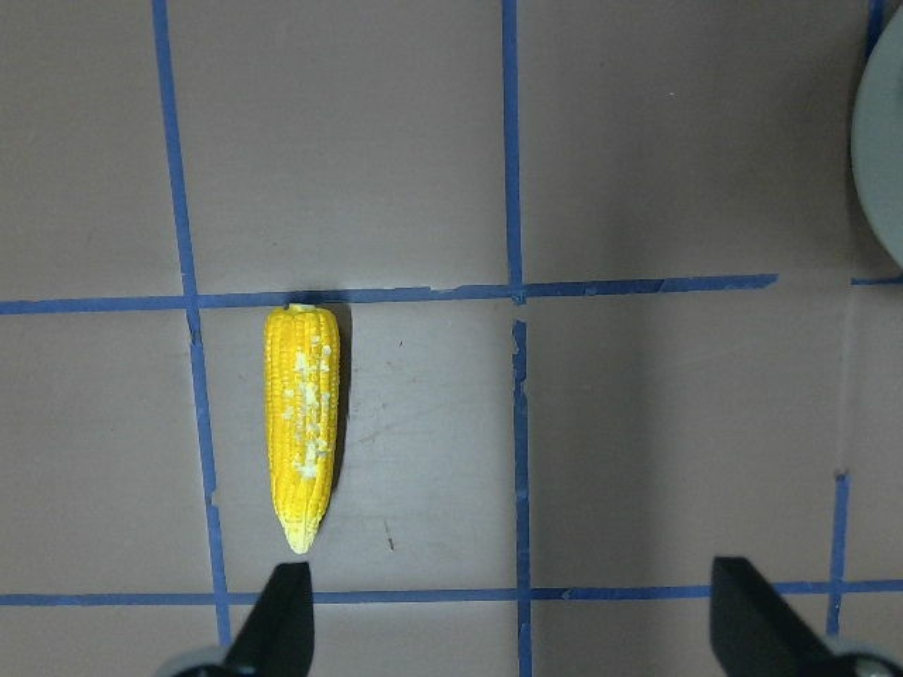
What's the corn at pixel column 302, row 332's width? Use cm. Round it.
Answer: About 5 cm.
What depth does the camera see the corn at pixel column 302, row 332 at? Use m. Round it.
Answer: Somewhere near 0.44 m.
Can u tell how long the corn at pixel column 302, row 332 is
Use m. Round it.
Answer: I'd say 0.18 m.
